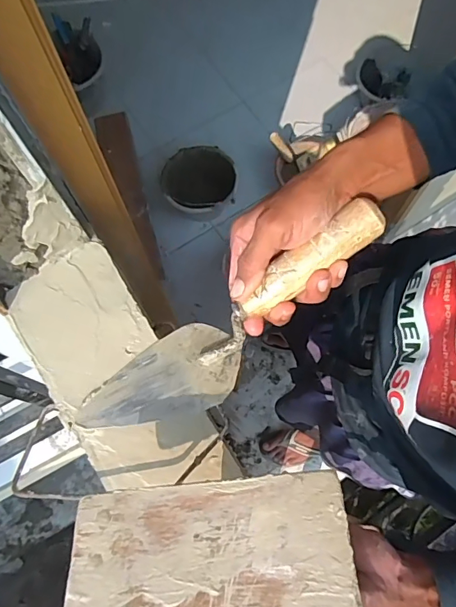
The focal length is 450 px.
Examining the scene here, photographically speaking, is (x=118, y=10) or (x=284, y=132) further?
(x=118, y=10)

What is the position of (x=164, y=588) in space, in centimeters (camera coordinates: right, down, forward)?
(-3.8, 17.2, 26.4)

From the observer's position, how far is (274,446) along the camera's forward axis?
1.345m

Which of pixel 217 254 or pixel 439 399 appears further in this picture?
pixel 217 254

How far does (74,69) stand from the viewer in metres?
1.697

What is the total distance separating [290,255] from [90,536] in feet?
0.804

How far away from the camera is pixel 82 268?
469 millimetres

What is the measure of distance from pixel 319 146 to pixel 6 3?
1.347 m

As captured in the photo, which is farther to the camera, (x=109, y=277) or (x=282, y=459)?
(x=282, y=459)

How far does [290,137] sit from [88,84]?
0.779m

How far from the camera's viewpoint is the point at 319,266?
0.352m

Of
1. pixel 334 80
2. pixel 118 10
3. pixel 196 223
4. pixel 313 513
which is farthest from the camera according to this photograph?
pixel 118 10

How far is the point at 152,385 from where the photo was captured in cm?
41.1

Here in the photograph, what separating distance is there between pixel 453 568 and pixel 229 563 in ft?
0.559

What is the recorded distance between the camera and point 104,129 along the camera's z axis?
5.806 feet

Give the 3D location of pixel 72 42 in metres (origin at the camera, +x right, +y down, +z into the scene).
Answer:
(-0.557, -0.935, 1.673)

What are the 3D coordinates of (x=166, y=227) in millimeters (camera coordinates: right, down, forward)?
(-218, -267, 1621)

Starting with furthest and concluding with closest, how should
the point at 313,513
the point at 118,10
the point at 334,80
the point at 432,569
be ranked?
1. the point at 118,10
2. the point at 334,80
3. the point at 432,569
4. the point at 313,513

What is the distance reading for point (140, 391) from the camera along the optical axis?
16.20 inches

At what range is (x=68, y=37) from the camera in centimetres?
166.0

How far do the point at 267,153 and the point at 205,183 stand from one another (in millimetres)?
287

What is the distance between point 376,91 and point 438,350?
1615 millimetres

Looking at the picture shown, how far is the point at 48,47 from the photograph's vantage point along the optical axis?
0.361 meters
